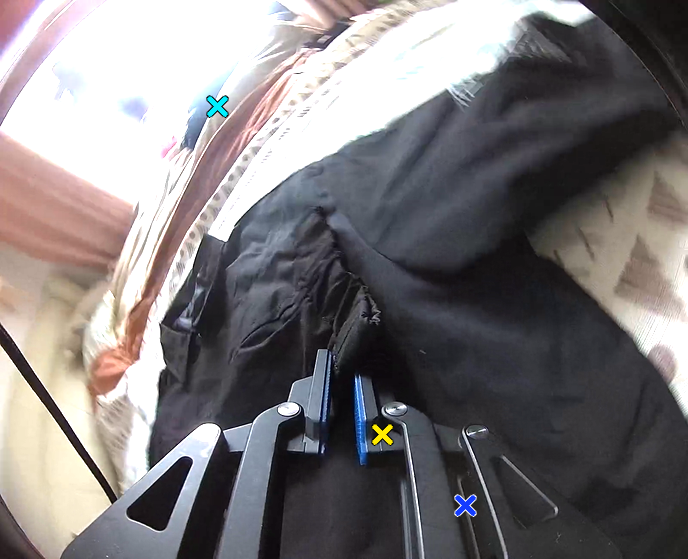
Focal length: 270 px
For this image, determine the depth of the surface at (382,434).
The surface at (382,434) sits about 6.9 cm away.

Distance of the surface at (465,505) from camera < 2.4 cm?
no

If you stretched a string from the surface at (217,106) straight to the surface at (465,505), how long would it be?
Close to 81.9 cm.

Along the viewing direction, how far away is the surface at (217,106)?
Maybe 54.7 cm.

